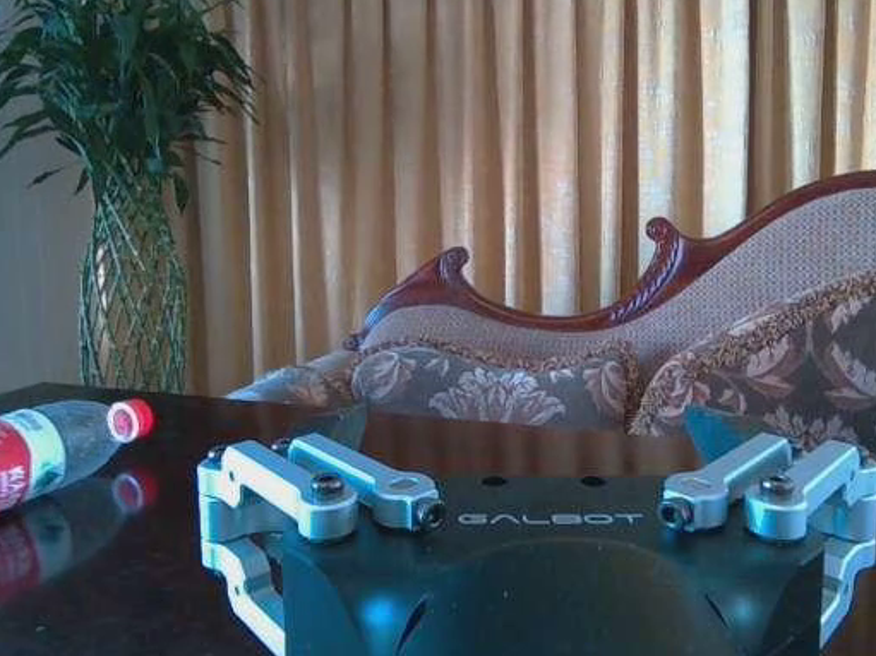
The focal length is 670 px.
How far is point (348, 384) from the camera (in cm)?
169.7
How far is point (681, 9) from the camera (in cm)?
216.2
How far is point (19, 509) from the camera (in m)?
0.459
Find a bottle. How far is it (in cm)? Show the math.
Pixel: (16, 456)
Endpoints: (27, 409), (59, 487)
Span in pixels = √((59 - 27)² + (487 - 409)²) = 84 px
True span ≈ 6.0 cm
Distance from the camera = focal length · true span / span in pixels = 670 · 6.0 / 84 = 47.9 cm
